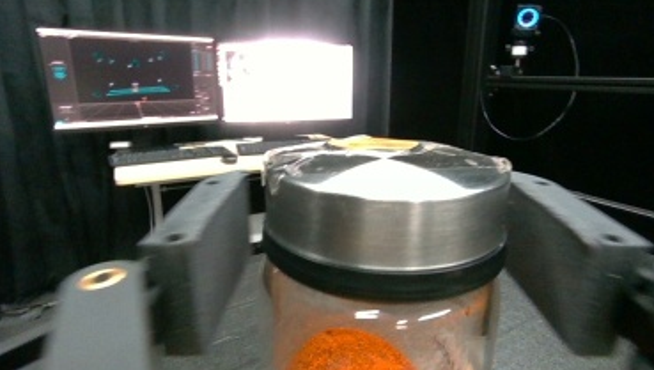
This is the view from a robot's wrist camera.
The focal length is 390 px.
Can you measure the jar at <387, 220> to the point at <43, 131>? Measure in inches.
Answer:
About 70.2 in.
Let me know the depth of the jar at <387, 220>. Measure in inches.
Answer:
About 2.8 in.
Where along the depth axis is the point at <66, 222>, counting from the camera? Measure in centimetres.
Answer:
About 156.6 cm.
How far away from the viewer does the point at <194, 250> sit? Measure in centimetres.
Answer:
About 7.5 cm.
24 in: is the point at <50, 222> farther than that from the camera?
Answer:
Yes.
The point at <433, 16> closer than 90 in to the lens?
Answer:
Yes.
